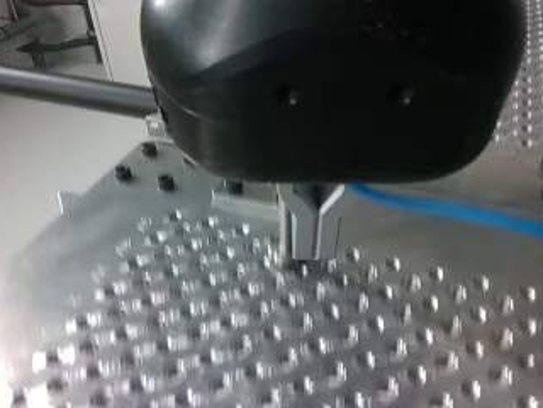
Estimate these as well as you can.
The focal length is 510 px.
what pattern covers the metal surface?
rows of small round holes
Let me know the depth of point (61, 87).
It's 49.3 centimeters away.
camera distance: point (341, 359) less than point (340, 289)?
Yes.
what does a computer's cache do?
it keeps often-used data close by so the computer can get to it faster.
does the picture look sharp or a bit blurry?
a bit blurry
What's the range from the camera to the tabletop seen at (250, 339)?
It's roughly 21.7 centimeters from the lens.
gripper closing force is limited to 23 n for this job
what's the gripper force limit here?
23 n
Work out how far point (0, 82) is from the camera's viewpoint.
About 51.5 centimeters.
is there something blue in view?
yes, a blue cable or tube
